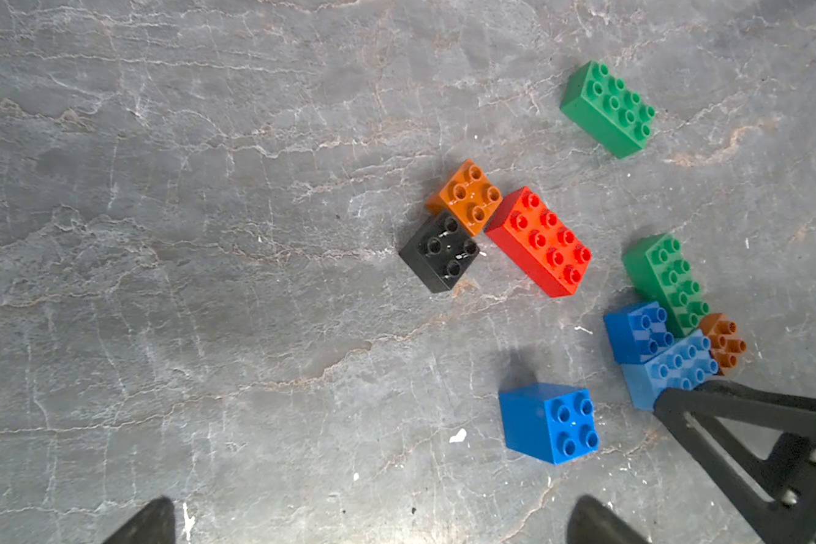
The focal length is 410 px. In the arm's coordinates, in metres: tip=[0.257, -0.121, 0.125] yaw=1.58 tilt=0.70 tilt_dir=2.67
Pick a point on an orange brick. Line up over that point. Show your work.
Orange brick: at (468, 195)
Spot straight below the gripper: (281, 424)
Error right in the picture ~ 0.100 m
Error up in the picture ~ 0.116 m
Picture right, in the arm's axes = (cos(yaw), sin(yaw)) = (cos(1.58), sin(1.58)) = (-0.009, 1.000)
Picture up, in the arm's axes = (-sin(yaw), cos(yaw)) = (-1.000, -0.009)
Move = error right * picture right + error up * picture up = 0.100 * (-0.009, 1.000) + 0.116 * (-1.000, -0.009) = (-0.117, 0.099) m
Goal = tip + move = (0.257, -0.121) + (-0.117, 0.099) = (0.140, -0.022) m
Distance to move = sqrt((-0.117)**2 + 0.099**2) = 0.153 m
Lined up before the move (within 0.02 m)? 0.153 >= 0.02, so no
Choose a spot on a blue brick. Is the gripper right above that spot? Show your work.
Blue brick: at (550, 430)
Spot straight below the gripper: (281, 424)
Error right in the picture ~ 0.134 m
Error up in the picture ~ -0.005 m
Picture right, in the arm's axes = (cos(yaw), sin(yaw)) = (cos(1.58), sin(1.58)) = (-0.009, 1.000)
Picture up, in the arm's axes = (-sin(yaw), cos(yaw)) = (-1.000, -0.009)
Move = error right * picture right + error up * picture up = 0.134 * (-0.009, 1.000) + (-0.005) * (-1.000, -0.009) = (0.004, 0.134) m
Goal = tip + move = (0.257, -0.121) + (0.004, 0.134) = (0.261, 0.013) m
Distance to move = sqrt(0.004**2 + 0.134**2) = 0.134 m
Lined up (within 0.02 m)? 0.134 >= 0.02, so no
